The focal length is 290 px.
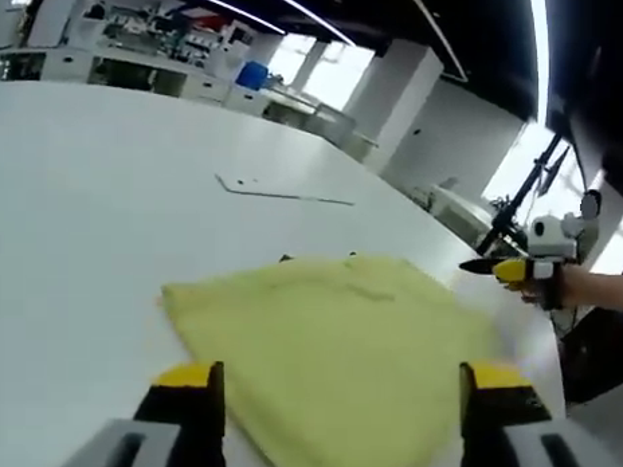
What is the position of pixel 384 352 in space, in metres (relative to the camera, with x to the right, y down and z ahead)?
(0.064, 0.106, 0.231)

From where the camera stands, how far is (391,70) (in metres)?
3.978

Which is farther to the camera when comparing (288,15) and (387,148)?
(288,15)

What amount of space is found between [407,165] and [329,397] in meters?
5.414

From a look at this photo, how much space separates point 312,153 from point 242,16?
7266 mm

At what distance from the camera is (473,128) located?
4.247 meters

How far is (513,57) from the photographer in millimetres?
2519

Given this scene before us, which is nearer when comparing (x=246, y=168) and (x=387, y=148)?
(x=246, y=168)

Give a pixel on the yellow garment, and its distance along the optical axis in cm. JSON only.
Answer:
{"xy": [333, 360], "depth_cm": 20.0}

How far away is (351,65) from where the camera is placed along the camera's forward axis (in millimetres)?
5335

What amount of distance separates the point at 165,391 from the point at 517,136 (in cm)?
540.8

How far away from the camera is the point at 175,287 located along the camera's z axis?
0.636 ft

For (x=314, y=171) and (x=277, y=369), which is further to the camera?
(x=314, y=171)

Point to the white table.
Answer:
(46, 227)

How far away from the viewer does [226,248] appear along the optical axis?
0.871 feet

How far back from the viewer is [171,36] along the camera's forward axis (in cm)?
404.5

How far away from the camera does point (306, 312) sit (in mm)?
234

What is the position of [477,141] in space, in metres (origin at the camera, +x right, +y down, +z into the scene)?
(2.893, -1.681, 4.221)

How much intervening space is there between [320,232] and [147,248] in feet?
0.772
